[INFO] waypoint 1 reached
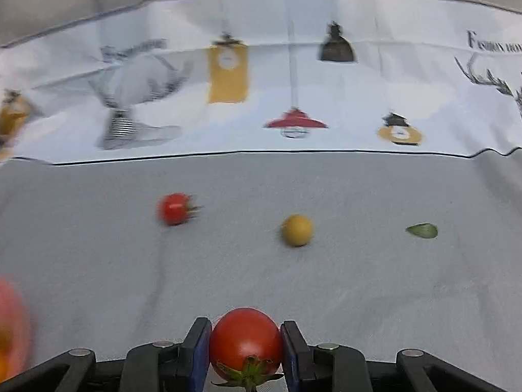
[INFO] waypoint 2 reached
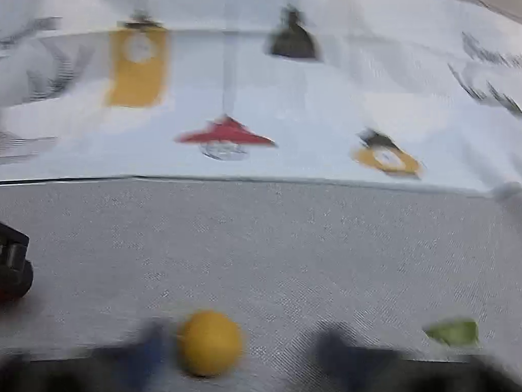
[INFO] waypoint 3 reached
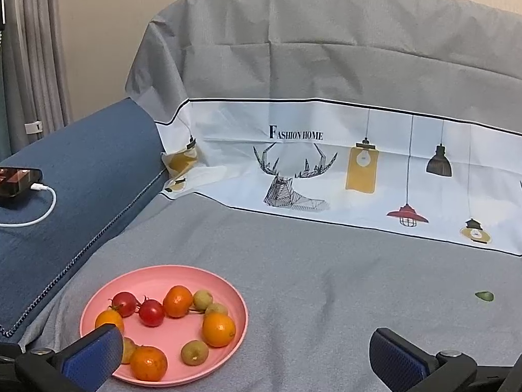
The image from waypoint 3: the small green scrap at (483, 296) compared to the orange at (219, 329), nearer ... The orange
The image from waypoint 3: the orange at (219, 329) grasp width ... 3.8 centimetres
